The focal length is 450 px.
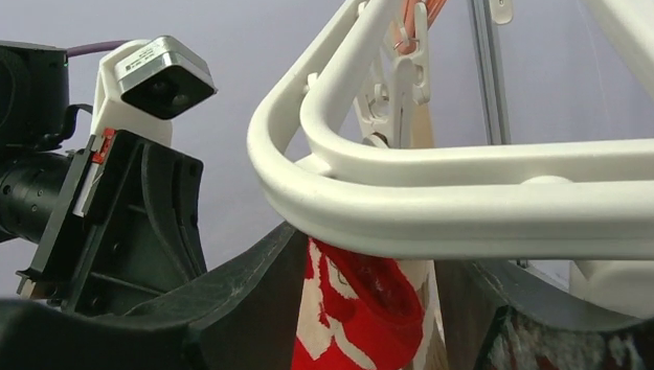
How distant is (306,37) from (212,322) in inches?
24.52

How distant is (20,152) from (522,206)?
30.8 cm

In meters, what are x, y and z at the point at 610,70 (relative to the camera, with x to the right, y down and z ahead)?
(0.343, -0.139, 0.510)

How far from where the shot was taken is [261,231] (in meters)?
0.71

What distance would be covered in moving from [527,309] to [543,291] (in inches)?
0.58

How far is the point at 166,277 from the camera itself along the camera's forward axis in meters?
0.25

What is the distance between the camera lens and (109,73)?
267 millimetres

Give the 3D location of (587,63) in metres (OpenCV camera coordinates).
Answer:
(0.331, -0.155, 0.539)

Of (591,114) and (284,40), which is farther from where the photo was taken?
(284,40)

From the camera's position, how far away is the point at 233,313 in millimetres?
75

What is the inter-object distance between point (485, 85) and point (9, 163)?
65.4cm

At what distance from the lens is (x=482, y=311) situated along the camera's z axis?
8.0 centimetres

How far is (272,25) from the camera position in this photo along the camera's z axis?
2.067ft

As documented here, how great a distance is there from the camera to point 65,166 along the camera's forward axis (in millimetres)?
282

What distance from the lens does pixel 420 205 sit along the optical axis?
0.08 m

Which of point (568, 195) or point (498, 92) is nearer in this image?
point (568, 195)

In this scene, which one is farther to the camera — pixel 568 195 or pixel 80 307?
pixel 80 307
